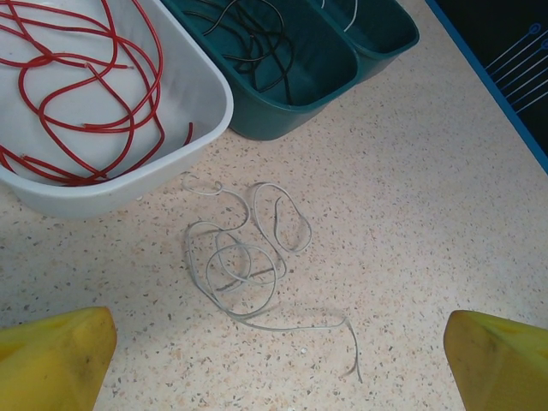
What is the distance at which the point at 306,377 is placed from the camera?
0.247 meters

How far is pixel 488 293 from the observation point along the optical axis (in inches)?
14.56

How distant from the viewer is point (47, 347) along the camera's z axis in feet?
0.225

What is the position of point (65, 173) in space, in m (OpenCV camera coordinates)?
(-0.148, -0.022, 0.235)

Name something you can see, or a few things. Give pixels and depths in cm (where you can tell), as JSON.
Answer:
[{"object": "black cable", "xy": [257, 64]}, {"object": "red cable", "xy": [94, 128]}, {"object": "grey cable", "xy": [244, 248]}, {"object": "white tray", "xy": [201, 128]}, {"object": "table", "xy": [411, 214], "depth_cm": 37.5}]

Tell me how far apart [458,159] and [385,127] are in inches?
5.06

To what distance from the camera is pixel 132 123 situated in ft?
0.864

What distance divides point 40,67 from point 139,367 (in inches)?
9.53

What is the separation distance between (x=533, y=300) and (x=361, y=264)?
0.821ft

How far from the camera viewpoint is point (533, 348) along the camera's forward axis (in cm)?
6.8

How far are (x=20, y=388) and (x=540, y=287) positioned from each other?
20.63 inches

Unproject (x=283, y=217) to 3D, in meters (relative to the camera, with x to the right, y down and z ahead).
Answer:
(0.009, 0.012, 0.302)

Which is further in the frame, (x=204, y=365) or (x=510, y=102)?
(x=510, y=102)

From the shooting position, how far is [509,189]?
489 millimetres

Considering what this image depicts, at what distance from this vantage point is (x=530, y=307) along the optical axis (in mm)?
388

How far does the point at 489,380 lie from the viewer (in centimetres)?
7.5

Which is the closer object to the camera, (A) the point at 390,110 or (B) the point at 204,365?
(B) the point at 204,365

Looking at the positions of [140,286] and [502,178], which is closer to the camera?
[140,286]
